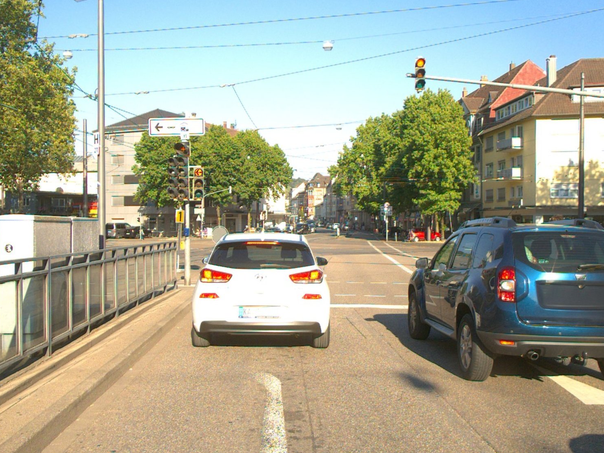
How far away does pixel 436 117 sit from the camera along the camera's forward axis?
220 ft

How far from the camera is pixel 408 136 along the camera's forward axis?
67.1 meters

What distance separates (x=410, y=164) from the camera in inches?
2735

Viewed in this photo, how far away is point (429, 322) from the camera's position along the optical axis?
918 cm

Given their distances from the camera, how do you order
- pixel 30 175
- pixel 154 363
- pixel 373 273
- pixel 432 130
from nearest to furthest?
pixel 154 363 → pixel 373 273 → pixel 432 130 → pixel 30 175

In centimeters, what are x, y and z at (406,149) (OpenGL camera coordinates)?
(1088, 769, -6888)

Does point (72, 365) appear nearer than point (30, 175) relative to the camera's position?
Yes

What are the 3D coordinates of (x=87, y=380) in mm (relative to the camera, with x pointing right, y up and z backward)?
(-1981, -1354, -6035)

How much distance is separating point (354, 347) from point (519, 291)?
9.55 feet

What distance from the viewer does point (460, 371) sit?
24.0 ft

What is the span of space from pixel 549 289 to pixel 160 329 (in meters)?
5.22

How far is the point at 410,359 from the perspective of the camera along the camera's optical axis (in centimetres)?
790

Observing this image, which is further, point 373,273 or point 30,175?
point 30,175

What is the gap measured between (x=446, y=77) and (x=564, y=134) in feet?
152

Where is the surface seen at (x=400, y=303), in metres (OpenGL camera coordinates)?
(2.10, -1.58, -14.15)

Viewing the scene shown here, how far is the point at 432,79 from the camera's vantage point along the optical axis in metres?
18.3

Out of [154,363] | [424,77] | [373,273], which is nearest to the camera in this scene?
[154,363]

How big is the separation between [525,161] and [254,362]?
195ft

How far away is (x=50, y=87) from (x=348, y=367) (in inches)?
1682

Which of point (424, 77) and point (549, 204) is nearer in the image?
point (424, 77)

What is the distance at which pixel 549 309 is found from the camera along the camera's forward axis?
6310mm

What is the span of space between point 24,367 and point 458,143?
62.3 m

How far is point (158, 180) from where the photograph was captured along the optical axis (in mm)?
78749
